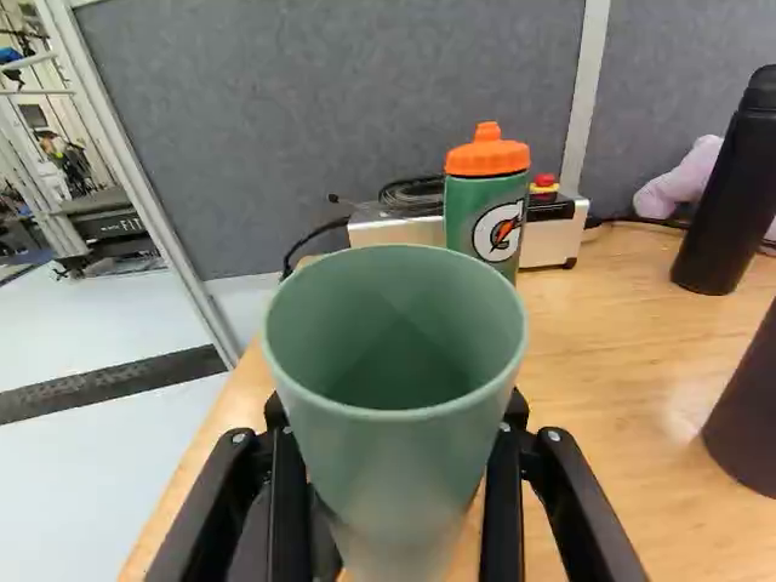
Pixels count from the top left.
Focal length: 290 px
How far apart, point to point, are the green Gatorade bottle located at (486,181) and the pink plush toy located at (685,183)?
0.533 metres

